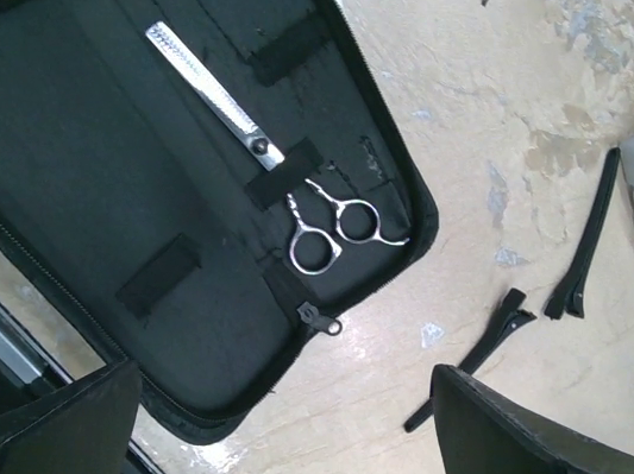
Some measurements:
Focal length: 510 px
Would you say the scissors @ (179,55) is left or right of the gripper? left
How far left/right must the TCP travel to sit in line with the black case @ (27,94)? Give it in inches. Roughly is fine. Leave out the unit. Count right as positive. -4
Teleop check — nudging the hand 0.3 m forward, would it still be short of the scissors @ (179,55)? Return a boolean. false
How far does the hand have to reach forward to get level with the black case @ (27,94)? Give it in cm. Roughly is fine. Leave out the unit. 12
